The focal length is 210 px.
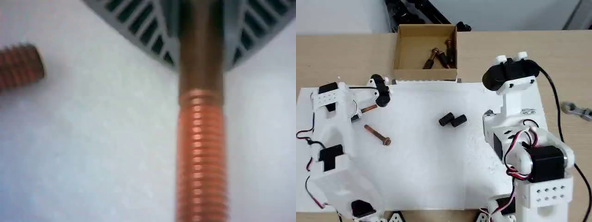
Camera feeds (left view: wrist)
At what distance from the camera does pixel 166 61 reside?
9.3cm
